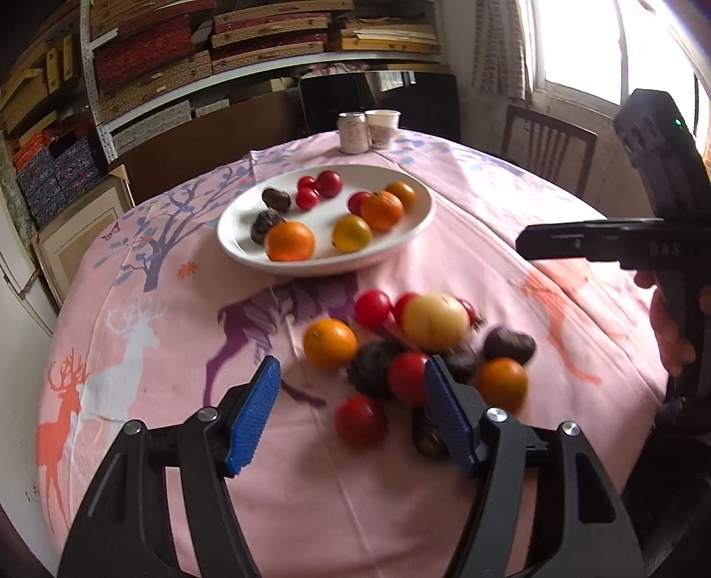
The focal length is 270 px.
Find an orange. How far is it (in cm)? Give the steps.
Position in the image: (289, 239)
Edge pixels: (265, 241), (315, 241)
Apparent size = 315 - 265 = 50 px
True size: about 4.6 cm
Distance = focal length * true size / apparent size = 270 * 4.6 / 50 = 24.8 cm
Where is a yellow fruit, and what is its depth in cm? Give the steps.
Position in the image: (435, 319)
Edge pixels: (422, 295), (449, 348)
Apparent size = sqrt((449 - 422)^2 + (348 - 295)^2) = 59 px
True size: about 3.6 cm
Distance = focal length * true size / apparent size = 270 * 3.6 / 59 = 16.5 cm
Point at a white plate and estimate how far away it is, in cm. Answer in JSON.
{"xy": [238, 217], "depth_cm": 32.0}
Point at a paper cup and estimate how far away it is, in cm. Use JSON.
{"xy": [381, 121], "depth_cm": 49.4}
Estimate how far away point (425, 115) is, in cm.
126.1
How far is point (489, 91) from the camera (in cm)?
110.2
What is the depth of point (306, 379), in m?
0.189
